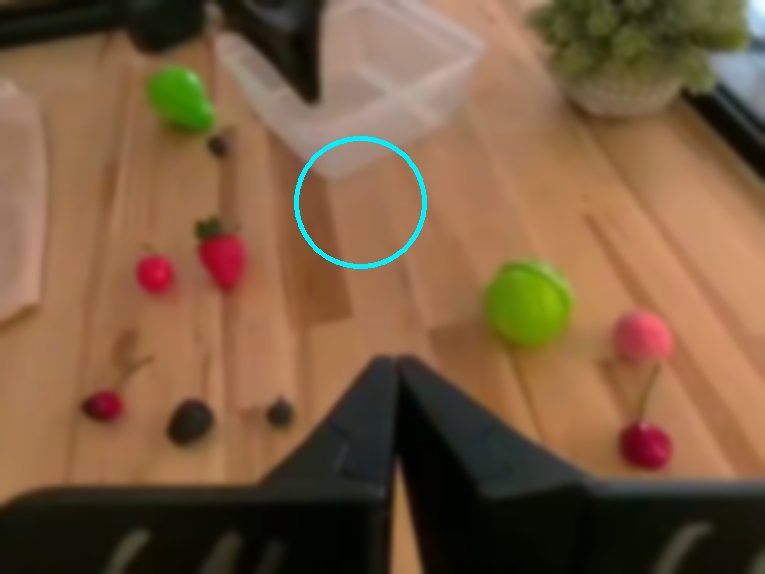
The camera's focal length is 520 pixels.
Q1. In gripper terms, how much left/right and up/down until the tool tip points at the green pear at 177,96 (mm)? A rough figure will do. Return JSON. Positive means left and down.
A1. {"left_mm": 160, "down_mm": -56}

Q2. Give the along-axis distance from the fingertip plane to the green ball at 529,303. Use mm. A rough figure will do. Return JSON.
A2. {"result_mm": 179}

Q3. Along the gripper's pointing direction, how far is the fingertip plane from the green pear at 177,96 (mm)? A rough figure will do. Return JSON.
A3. {"result_mm": 381}

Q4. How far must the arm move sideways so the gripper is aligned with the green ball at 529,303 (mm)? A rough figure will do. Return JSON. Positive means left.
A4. {"left_mm": -92}

